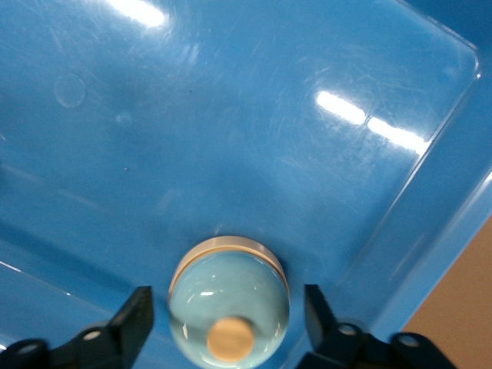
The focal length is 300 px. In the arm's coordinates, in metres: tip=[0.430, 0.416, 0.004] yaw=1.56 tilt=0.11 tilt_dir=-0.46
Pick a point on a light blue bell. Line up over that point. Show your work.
Light blue bell: at (228, 308)
Spot straight below the gripper: (228, 293)
Offset right in the image ≈ 0.004 m
Offset up in the image ≈ 0.014 m (measured in the arm's xy plane; from this camera angle, the point appears below the landing spot)
Image right, in the arm's axes = (cos(yaw), sin(yaw)) = (cos(1.56), sin(1.56)) = (0.011, 1.000)
Image up, in the arm's axes = (-sin(yaw), cos(yaw)) = (-1.000, 0.011)
Move = offset right * image right + offset up * image up = 0.004 * (0.011, 1.000) + 0.014 * (-1.000, 0.011) = (-0.014, 0.004) m
New position = tip + move = (0.430, 0.416) + (-0.014, 0.004) = (0.416, 0.420) m
Distance to move = sqrt((-0.014)^2 + 0.004^2) = 0.015 m
Lined up already (within 0.02 m)? 0.015 < 0.02, so yes
